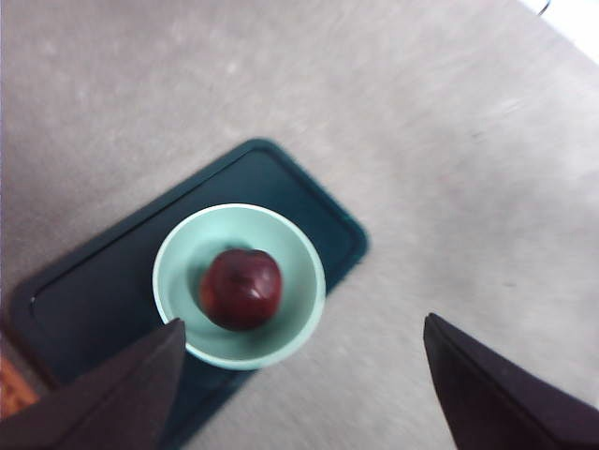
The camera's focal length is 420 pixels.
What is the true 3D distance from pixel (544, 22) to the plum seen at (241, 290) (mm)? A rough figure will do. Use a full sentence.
In the real scene, pixel (544, 22) and the plum seen at (241, 290) are separated by 716 mm, point to point.
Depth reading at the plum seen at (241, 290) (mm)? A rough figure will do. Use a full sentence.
Relative to the camera, the plum seen at (241, 290) sits at a depth of 304 mm.
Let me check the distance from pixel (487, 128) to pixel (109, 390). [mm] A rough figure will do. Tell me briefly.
distance from pixel (487, 128) to pixel (109, 390) is roughly 558 mm
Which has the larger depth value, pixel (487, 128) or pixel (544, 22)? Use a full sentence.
Comparing pixel (544, 22) and pixel (487, 128), the more distant object is pixel (544, 22).
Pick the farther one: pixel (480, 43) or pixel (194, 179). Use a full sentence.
When pixel (480, 43) and pixel (194, 179) are compared by camera distance, the farther is pixel (480, 43).
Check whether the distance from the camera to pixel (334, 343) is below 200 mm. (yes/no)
no
